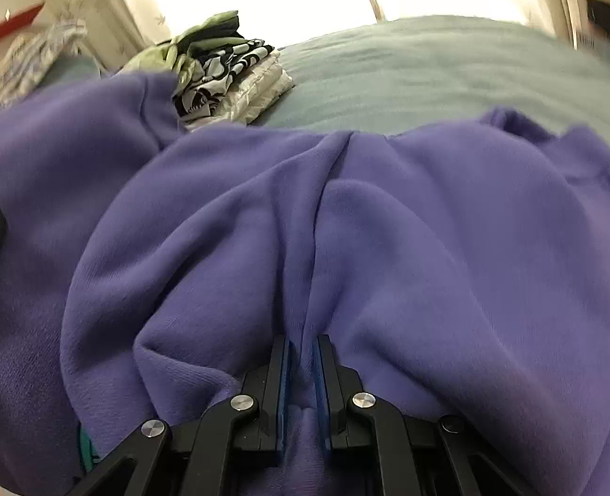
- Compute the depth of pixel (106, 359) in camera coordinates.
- 0.094 m
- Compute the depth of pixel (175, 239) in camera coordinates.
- 0.122 m
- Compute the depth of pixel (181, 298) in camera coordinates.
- 0.108 m
